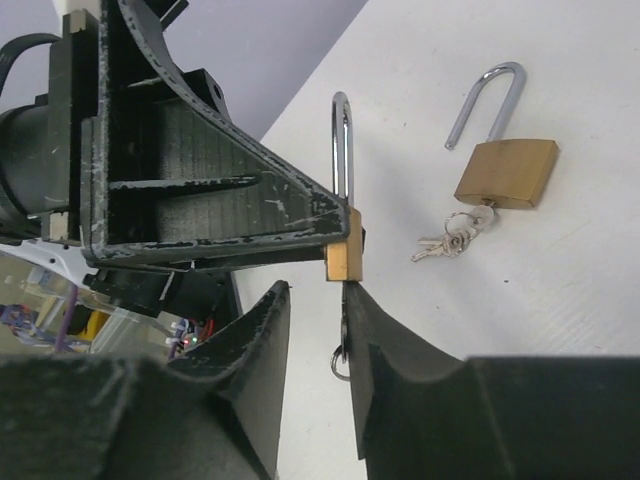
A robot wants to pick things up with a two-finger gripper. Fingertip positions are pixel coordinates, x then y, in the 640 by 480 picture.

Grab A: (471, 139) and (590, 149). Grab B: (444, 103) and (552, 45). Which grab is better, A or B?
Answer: A

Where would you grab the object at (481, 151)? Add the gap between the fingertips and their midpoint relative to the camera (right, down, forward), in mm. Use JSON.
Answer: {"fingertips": [[471, 148], [580, 143]], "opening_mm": 78, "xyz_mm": [139, -68, 270]}

